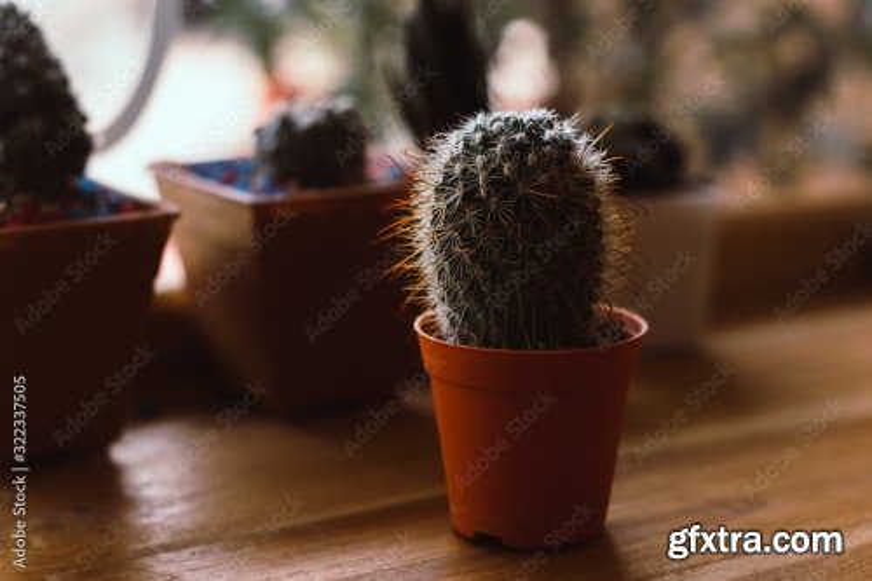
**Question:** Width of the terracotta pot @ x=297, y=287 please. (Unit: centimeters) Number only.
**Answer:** 10.5

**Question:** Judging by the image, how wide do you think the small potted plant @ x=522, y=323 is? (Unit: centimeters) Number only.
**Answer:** 5.8

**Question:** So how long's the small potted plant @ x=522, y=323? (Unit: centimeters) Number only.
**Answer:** 11.4

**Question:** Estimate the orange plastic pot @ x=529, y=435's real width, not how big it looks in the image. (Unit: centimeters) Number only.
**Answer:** 5.2

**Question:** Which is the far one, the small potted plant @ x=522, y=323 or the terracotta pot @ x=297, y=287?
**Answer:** terracotta pot

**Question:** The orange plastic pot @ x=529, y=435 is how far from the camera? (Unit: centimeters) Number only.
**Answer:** 44.5

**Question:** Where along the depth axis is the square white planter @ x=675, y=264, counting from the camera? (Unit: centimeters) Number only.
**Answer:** 61.1

